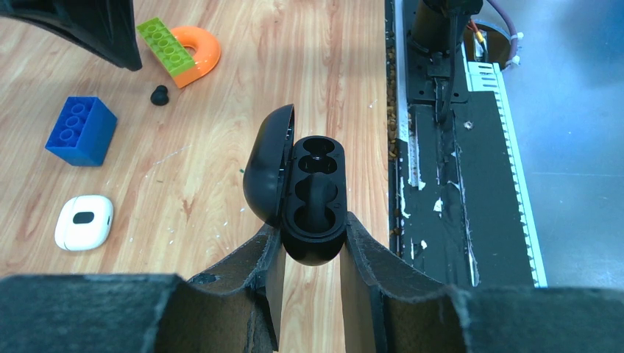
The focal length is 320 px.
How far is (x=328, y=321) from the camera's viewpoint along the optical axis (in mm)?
274

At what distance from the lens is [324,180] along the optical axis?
0.122 metres

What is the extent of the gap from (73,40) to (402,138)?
12.96 inches

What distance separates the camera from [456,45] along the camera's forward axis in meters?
0.387

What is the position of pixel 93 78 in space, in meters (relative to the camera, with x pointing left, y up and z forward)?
(0.286, 0.129, 0.402)

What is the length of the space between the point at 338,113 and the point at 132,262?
264 mm

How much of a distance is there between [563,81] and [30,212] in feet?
2.029

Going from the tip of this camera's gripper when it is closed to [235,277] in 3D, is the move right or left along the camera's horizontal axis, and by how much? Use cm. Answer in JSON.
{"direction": "left", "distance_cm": 1.8}

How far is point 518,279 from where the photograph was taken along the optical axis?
28.4 centimetres

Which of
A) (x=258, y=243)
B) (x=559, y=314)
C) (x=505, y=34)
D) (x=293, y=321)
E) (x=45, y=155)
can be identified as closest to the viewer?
(x=559, y=314)

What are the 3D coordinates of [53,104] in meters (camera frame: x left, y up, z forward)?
(0.323, 0.092, 0.384)

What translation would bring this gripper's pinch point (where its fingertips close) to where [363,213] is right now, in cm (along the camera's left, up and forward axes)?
(-4.7, -1.7, 16.7)

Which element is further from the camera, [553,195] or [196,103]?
[196,103]

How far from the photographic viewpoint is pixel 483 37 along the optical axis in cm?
42.4

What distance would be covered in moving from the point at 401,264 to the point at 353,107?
1.007 feet

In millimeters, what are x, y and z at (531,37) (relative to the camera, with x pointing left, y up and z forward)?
(-285, 189, 418)

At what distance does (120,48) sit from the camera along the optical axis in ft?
0.960

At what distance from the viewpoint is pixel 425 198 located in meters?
0.322

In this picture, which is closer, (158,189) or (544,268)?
(544,268)

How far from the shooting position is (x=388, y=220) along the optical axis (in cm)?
31.3

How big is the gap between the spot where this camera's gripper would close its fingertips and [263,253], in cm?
5.8

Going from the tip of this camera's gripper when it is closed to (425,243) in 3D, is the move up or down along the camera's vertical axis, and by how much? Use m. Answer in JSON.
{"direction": "down", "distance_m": 0.044}

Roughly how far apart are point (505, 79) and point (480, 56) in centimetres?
4.8

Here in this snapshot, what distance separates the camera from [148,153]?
35.1cm

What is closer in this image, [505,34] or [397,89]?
[397,89]

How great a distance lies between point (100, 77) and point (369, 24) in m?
0.359

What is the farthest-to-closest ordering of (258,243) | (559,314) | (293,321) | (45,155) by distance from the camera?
(45,155)
(293,321)
(258,243)
(559,314)
